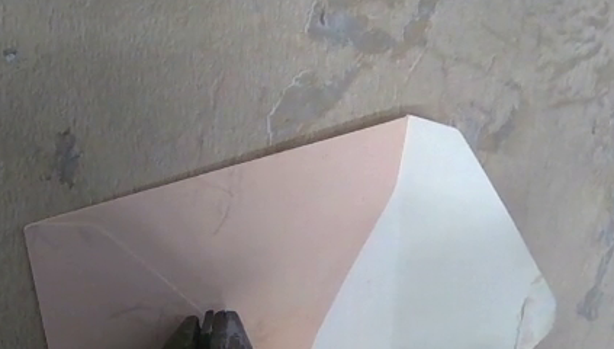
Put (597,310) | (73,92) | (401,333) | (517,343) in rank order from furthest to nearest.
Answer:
(597,310)
(517,343)
(401,333)
(73,92)

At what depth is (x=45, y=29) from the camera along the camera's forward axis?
11.0 centimetres

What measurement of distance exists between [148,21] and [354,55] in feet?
0.205

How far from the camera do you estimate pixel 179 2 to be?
128 millimetres

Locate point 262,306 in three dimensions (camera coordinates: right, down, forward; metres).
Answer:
(-0.012, 0.035, 0.161)

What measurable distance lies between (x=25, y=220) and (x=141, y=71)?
0.123 feet

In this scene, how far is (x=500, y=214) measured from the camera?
0.242 m

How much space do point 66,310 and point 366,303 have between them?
0.099 m

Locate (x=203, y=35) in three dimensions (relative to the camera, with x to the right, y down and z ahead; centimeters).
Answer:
(-2.3, -2.9, 13.4)

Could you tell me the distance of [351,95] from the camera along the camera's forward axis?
0.171 metres

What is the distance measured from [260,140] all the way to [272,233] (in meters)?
0.025

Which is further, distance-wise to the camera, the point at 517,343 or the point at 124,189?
the point at 517,343

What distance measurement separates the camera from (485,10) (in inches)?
8.20

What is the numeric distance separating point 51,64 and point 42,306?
1.84 inches

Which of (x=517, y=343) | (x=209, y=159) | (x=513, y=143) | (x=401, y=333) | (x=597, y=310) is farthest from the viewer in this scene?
(x=597, y=310)

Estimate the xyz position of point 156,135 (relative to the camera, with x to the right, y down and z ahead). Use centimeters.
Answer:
(-3.2, -0.8, 13.0)

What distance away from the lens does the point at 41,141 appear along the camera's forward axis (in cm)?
11.3

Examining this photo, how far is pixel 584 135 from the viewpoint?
283 mm

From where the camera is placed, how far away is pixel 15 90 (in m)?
0.108

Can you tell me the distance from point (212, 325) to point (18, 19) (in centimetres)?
7.1

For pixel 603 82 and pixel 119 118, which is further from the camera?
pixel 603 82

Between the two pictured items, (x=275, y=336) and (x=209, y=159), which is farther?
(x=275, y=336)

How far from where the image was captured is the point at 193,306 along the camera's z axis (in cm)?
14.5
